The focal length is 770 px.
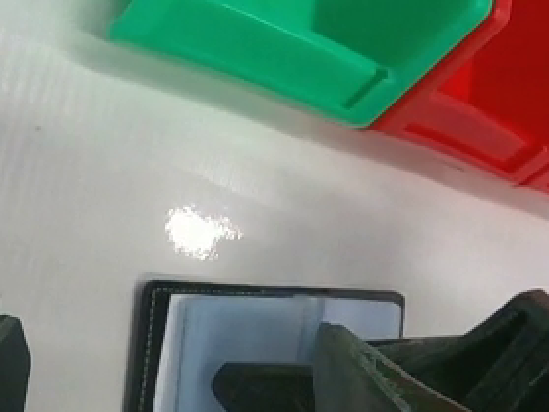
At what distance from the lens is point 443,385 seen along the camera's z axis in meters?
0.211

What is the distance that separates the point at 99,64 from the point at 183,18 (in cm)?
4.1

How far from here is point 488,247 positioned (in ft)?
1.445

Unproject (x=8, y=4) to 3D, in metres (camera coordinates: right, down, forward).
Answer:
(-0.084, -0.063, 0.238)

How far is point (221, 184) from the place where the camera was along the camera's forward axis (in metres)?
0.302

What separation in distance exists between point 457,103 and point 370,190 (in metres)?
0.059

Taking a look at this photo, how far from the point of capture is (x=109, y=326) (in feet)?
0.878

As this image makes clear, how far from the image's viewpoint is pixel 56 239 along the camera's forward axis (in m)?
0.252

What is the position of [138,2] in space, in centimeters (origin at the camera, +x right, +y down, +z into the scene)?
(-4.0, -6.0, 22.8)

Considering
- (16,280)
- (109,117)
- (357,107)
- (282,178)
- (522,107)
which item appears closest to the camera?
(16,280)

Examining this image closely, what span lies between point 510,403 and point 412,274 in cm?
19.4

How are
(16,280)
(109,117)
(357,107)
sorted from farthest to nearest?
(357,107), (109,117), (16,280)

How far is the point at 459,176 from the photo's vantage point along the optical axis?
0.417m

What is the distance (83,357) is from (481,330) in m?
0.133

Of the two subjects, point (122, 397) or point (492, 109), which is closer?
point (122, 397)

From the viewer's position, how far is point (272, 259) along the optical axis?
32.3cm

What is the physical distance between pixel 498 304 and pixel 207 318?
22.0cm

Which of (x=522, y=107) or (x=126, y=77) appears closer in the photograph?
(x=126, y=77)

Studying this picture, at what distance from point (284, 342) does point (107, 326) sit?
8.3 centimetres

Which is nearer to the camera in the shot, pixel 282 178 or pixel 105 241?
pixel 105 241

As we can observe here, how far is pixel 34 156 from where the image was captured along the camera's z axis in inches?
9.65

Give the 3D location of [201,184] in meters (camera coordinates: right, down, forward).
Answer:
(-0.028, -0.008, 0.295)

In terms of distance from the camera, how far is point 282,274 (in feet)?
1.076
